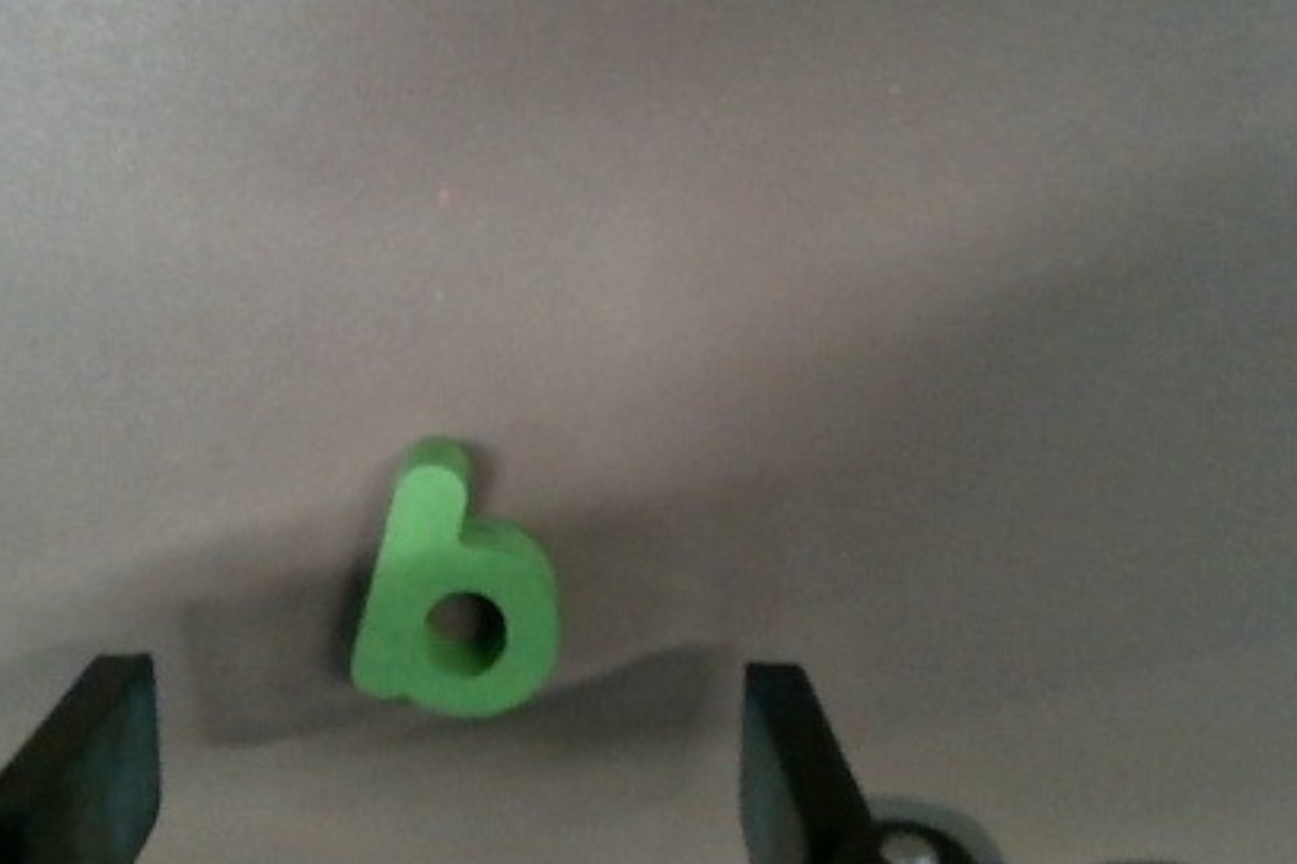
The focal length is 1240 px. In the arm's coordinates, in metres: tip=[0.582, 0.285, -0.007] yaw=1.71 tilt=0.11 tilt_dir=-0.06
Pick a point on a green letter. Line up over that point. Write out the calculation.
Green letter: pixel (454, 591)
Going straight down, the gripper lands at: (458, 709)
Offset right in the image ~ 0.000 m
Offset up in the image ~ 0.022 m
Image right, in the arm's axes = (cos(yaw), sin(yaw)) = (cos(1.71), sin(1.71)) = (-0.139, 0.990)
Image up, in the arm's axes = (-sin(yaw), cos(yaw)) = (-0.990, -0.139)
Move = offset right * image right + offset up * image up = 0.000 * (-0.139, 0.990) + 0.022 * (-0.990, -0.139) = (-0.022, -0.003) m
Target = tip + move = (0.582, 0.285) + (-0.022, -0.003) = (0.560, 0.282) m
Distance to move = sqrt((-0.022)**2 + (-0.003)**2) = 0.022 m
Lined up before the move (within 0.02 m)? 0.022 >= 0.02, so no
